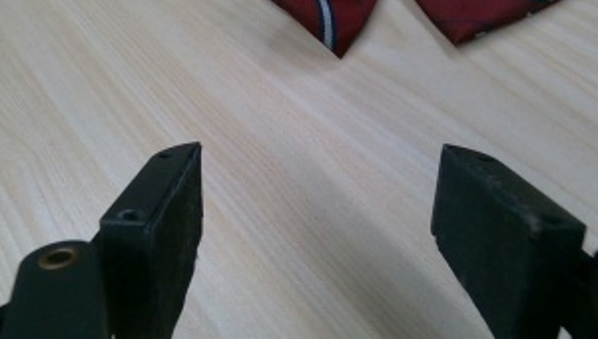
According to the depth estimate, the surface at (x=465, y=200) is 3.5 inches from the camera.
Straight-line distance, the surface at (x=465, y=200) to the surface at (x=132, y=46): 7.1 inches.
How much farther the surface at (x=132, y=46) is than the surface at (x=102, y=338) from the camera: 6.3 inches.
